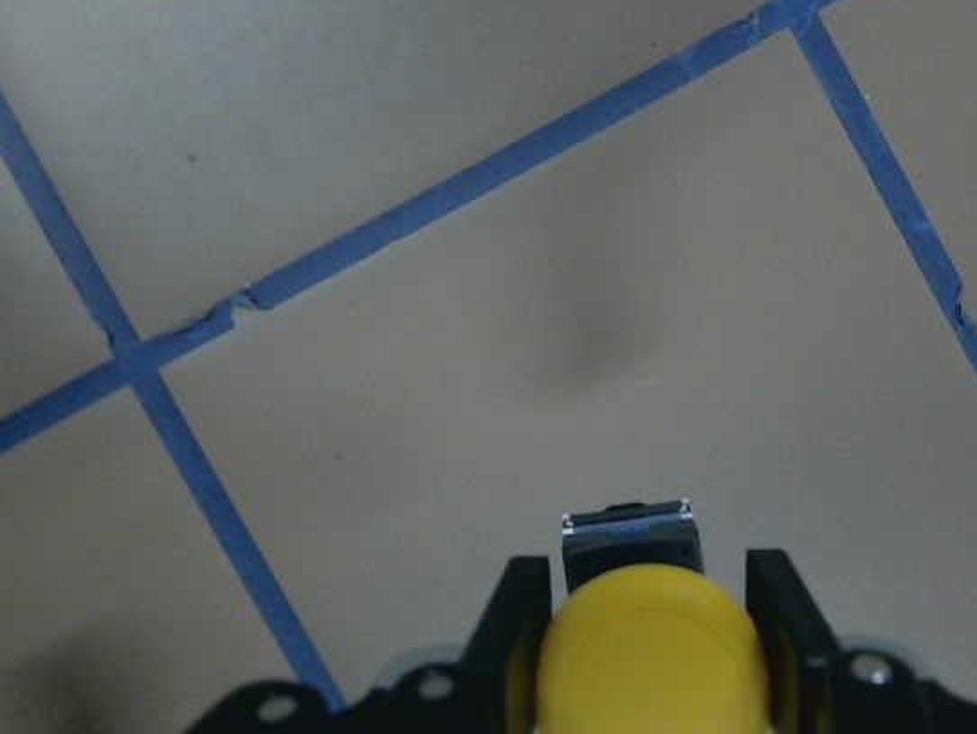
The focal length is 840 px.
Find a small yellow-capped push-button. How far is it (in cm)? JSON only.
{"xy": [651, 651], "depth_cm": 13.7}
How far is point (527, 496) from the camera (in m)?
0.27
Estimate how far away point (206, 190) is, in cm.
27.2
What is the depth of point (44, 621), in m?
0.28
